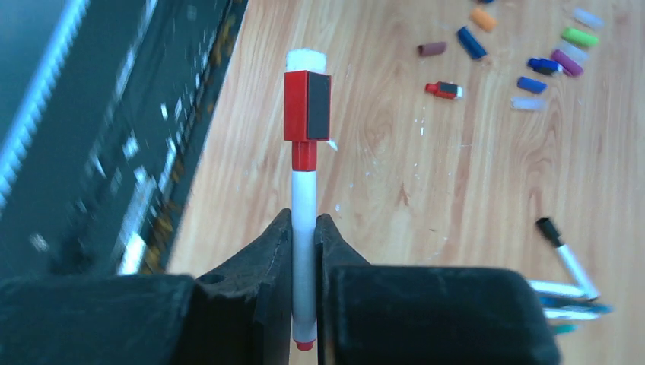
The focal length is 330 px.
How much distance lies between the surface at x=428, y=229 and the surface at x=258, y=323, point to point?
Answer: Around 0.300 meters.
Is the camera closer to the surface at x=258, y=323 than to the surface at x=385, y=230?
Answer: Yes.
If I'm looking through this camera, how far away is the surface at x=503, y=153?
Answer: I'd say 0.364 meters.
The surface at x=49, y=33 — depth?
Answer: That's 0.295 meters.
